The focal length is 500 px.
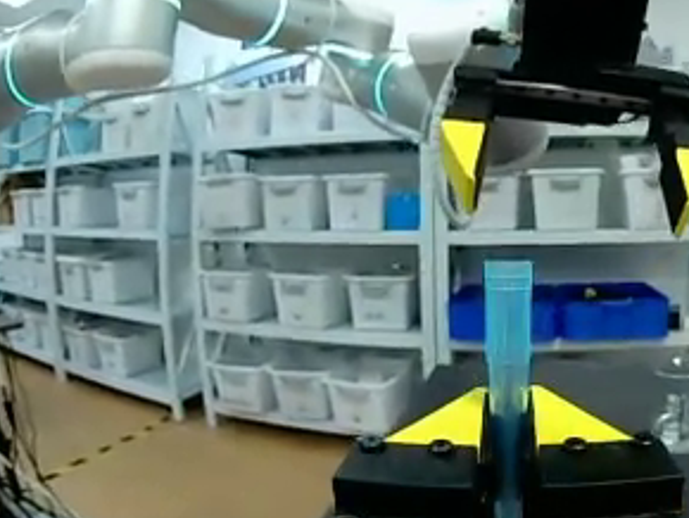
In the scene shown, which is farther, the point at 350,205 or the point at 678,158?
the point at 350,205

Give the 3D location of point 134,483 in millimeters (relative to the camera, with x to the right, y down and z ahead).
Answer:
(-923, 891, 1779)

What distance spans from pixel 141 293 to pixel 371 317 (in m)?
1.582

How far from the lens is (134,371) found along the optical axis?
278.9 centimetres

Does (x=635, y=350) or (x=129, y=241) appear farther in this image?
(x=129, y=241)

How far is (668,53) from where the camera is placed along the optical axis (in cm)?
193.6

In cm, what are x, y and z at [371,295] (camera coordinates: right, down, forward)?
(11.1, 15.1, 209.1)

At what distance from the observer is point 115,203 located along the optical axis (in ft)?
9.895

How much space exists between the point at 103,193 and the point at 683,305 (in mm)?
3363

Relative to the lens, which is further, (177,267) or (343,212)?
(177,267)

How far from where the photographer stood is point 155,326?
2.979m

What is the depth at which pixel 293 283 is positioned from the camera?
218.9 cm

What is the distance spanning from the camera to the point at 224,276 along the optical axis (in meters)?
2.318

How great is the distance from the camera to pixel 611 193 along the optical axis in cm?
177.4

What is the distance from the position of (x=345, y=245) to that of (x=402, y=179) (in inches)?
18.13

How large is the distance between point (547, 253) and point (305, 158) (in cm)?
133.7

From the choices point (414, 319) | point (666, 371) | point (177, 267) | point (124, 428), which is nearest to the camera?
point (666, 371)

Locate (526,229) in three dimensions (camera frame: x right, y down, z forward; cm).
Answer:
(71.3, -11.6, 188.4)

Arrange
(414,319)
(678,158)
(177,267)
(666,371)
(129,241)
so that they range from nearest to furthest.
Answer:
(678,158) → (666,371) → (414,319) → (177,267) → (129,241)

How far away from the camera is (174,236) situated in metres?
2.558

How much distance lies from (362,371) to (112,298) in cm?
152.9

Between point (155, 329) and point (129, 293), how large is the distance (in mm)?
290

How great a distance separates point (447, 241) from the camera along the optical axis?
191.8 cm
